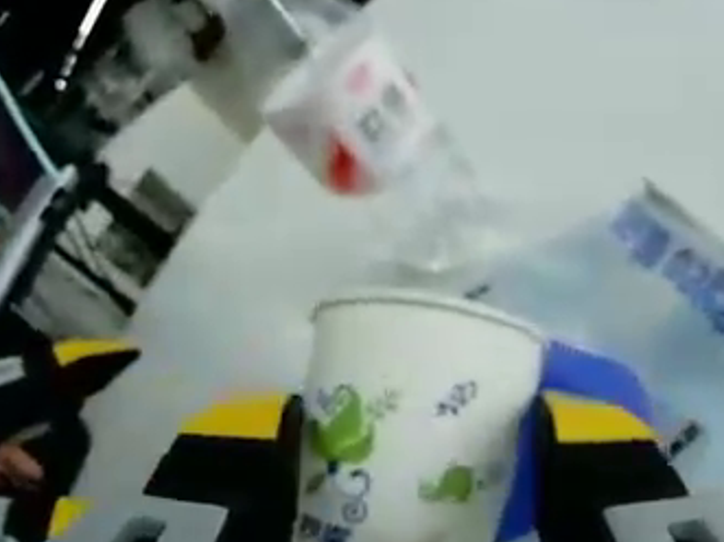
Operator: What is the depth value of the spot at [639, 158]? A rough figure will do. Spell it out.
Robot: eighteen centimetres
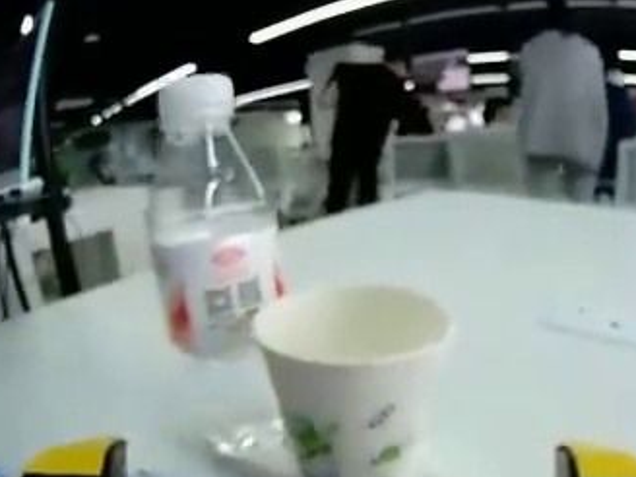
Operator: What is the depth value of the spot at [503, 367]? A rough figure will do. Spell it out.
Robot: twenty-four centimetres
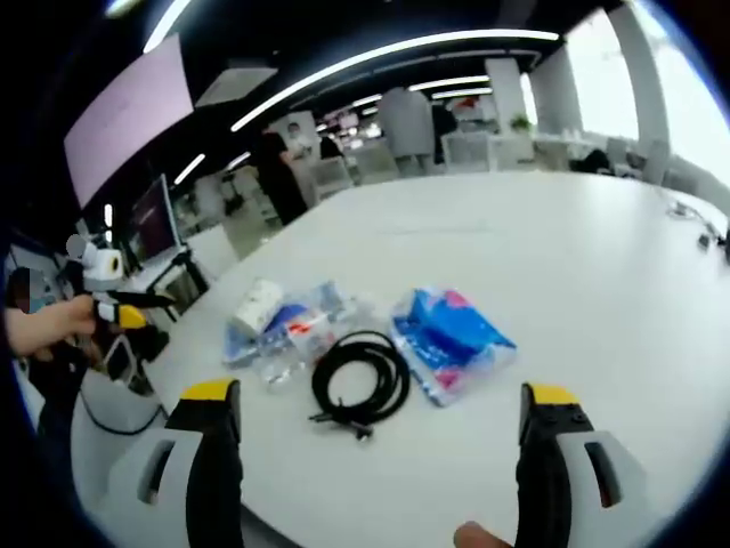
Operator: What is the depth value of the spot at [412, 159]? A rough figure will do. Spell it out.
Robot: two hundred six centimetres
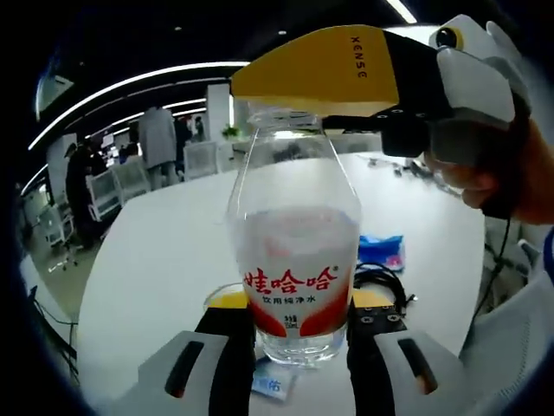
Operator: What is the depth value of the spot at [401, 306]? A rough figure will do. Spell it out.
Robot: twenty-two centimetres
